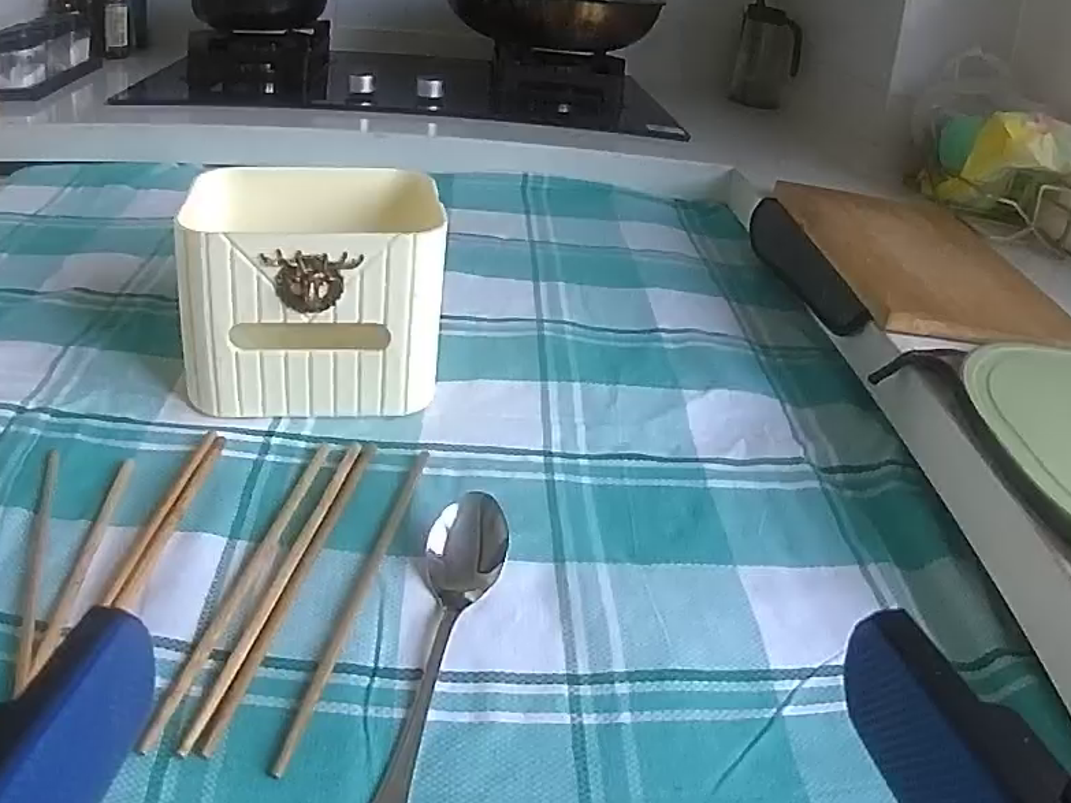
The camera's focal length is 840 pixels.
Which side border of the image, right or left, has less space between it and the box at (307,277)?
left

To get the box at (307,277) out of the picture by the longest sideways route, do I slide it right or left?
right

